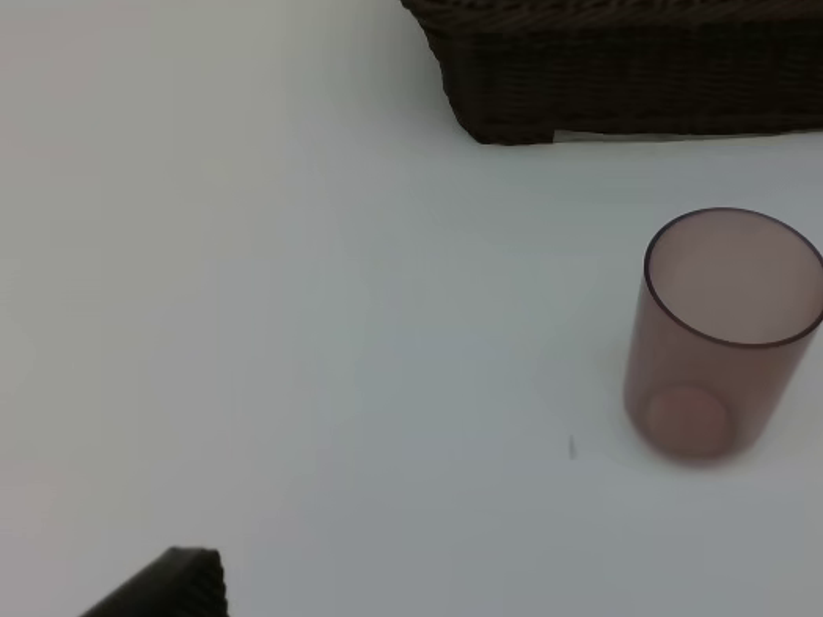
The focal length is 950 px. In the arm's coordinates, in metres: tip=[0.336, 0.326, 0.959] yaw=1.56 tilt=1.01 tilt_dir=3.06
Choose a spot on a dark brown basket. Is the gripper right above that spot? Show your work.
Dark brown basket: pixel (677, 76)
Going straight down, the gripper lands: below the picture
Error right in the picture ~ 0.107 m
Error up in the picture ~ 0.346 m
Picture right, in the arm's axes = (cos(yaw), sin(yaw)) = (cos(1.56), sin(1.56)) = (0.011, 1.000)
Picture up, in the arm's axes = (-sin(yaw), cos(yaw)) = (-1.000, 0.011)
Move = error right * picture right + error up * picture up = 0.107 * (0.011, 1.000) + 0.346 * (-1.000, 0.011) = (-0.345, 0.111) m
Target = tip + move = (0.336, 0.326) + (-0.345, 0.111) = (-0.009, 0.437) m
Length of the move = sqrt((-0.345)**2 + 0.111**2) = 0.362 m
Lined up (within 0.02 m)? 0.362 >= 0.02, so no
